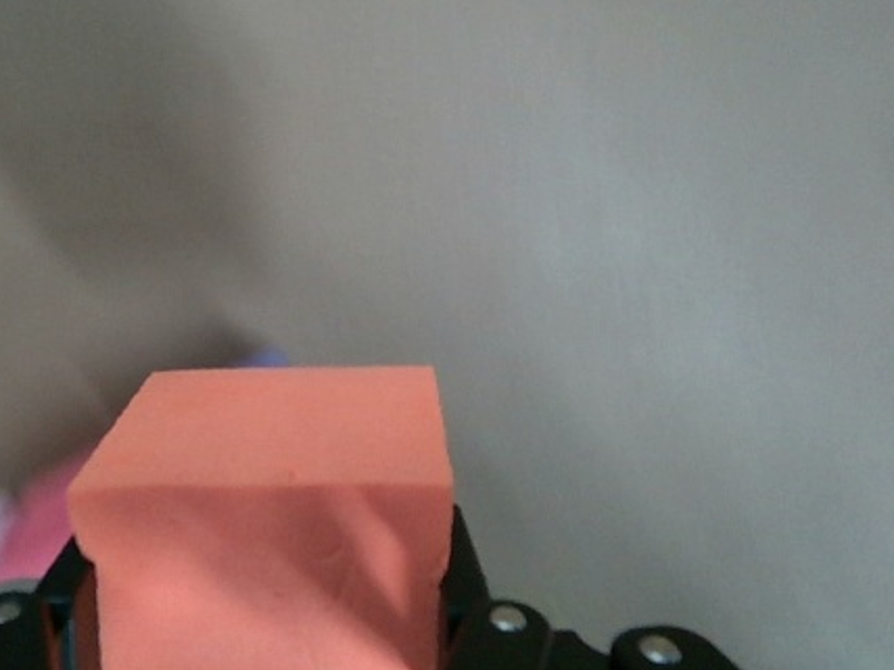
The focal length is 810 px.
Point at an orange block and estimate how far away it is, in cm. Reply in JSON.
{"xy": [264, 512], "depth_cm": 12.7}
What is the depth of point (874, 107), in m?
0.289
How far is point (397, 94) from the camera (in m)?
0.286
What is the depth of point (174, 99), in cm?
28.5
